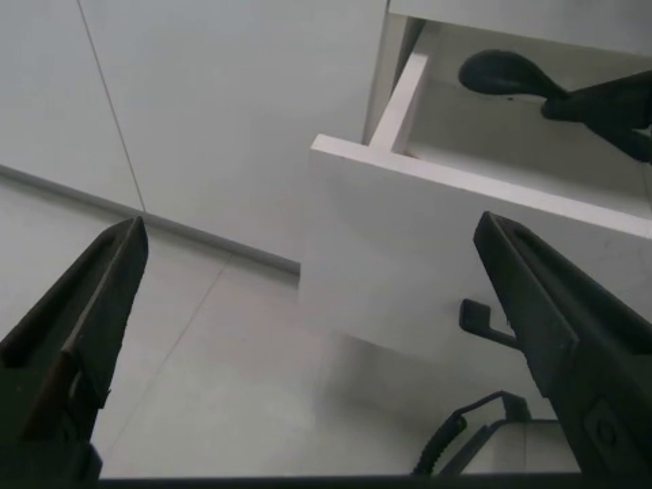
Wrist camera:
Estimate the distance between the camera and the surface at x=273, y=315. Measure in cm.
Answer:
82.2 centimetres
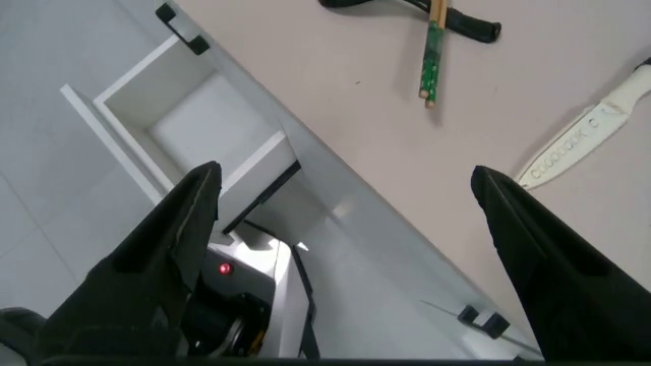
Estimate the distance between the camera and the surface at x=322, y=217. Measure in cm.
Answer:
107.5 centimetres
